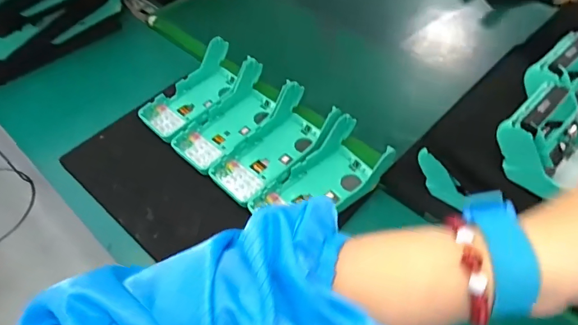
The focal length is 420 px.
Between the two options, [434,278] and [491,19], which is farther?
[491,19]

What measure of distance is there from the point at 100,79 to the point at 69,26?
0.099 meters

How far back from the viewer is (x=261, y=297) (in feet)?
0.695

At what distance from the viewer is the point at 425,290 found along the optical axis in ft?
0.684

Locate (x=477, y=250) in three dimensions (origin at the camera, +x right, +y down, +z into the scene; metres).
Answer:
(0.092, 0.043, 0.208)

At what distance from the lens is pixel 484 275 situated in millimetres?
203

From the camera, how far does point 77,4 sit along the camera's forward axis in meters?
0.709

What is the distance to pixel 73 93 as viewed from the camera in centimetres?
70.7

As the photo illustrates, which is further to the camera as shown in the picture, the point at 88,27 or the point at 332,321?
the point at 88,27

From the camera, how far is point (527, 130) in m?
0.361

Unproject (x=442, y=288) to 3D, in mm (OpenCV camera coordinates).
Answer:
(75, 62, 208)

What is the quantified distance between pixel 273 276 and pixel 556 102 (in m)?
0.305

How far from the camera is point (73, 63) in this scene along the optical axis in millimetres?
738

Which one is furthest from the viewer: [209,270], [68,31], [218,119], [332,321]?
[68,31]

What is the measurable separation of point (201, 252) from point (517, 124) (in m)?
0.285

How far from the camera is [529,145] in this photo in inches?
14.16

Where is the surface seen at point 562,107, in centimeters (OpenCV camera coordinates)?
(23.8, -4.8, 37.6)

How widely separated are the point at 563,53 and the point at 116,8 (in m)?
0.698

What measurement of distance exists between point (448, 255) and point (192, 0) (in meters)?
0.755

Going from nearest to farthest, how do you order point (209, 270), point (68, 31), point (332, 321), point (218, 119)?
point (332, 321)
point (209, 270)
point (218, 119)
point (68, 31)

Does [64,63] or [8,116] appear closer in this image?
[8,116]

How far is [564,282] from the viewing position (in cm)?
19.7

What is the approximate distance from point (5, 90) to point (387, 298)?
2.208 ft
